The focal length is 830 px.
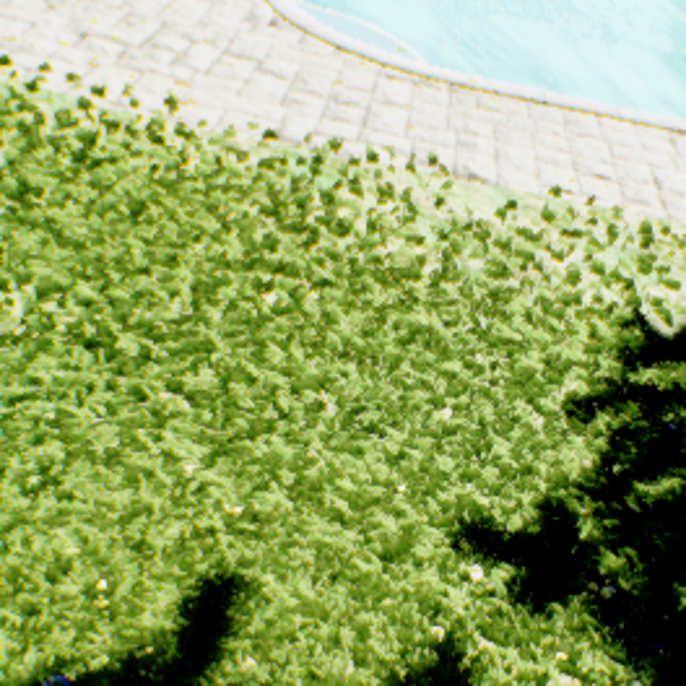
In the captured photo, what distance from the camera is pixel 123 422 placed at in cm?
413

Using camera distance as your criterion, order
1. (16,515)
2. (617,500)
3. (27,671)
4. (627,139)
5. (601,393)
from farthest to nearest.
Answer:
(627,139), (601,393), (617,500), (16,515), (27,671)

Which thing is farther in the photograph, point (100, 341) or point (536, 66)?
point (536, 66)

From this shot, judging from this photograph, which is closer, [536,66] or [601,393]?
[601,393]

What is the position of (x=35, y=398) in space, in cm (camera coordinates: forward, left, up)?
(423, 142, -29)

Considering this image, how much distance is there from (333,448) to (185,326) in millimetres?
1221

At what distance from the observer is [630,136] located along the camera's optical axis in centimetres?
852

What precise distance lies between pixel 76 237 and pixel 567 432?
10.4 ft

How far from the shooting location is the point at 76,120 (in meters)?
6.86

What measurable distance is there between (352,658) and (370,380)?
5.69 feet

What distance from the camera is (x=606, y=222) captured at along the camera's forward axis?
22.0ft

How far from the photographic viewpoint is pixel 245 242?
560 cm

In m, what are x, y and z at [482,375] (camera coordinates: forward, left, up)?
(4.73, -0.81, -0.20)

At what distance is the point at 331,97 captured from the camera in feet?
26.8

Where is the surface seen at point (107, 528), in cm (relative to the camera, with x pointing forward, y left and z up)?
(360, 95, -79)

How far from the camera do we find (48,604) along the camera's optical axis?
128 inches

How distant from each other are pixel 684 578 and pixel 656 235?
381cm

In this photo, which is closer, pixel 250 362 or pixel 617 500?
pixel 617 500

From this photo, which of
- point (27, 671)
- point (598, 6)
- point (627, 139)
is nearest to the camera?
point (27, 671)

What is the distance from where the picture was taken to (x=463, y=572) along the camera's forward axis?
3539 mm

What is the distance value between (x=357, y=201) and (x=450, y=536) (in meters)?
3.35

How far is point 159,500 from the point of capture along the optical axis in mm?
3719

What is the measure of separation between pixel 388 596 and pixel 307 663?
0.47 m
